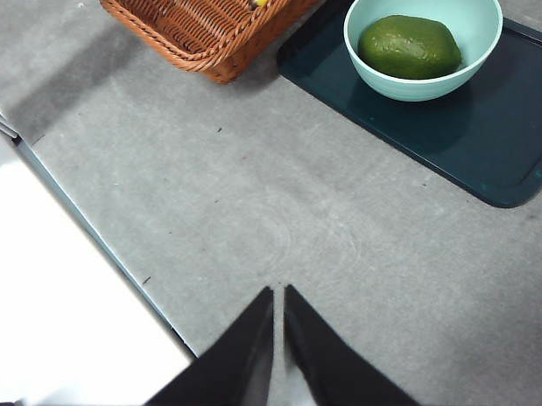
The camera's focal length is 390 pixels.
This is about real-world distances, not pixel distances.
Euclidean the point at (246, 94)–the point at (198, 218): 14 centimeters
d(the point at (416, 332), the point at (37, 126)): 44 centimeters
depth at the point at (420, 294): 29 centimeters
the point at (10, 233) camera depth: 40 centimeters
the point at (198, 218) depth estimate: 36 centimeters
3D distance between the point at (10, 233) and the point at (152, 150): 16 centimeters
camera depth of the point at (416, 332): 28 centimeters
